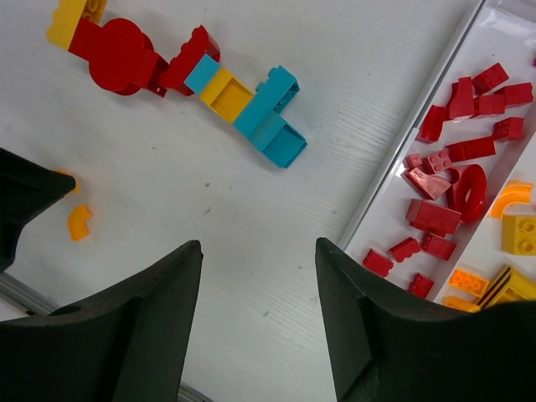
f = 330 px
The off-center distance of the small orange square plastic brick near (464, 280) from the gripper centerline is seventeen centimetres to the right.
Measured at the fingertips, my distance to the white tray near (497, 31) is twenty-eight centimetres.
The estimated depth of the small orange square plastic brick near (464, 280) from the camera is twenty-eight centimetres.
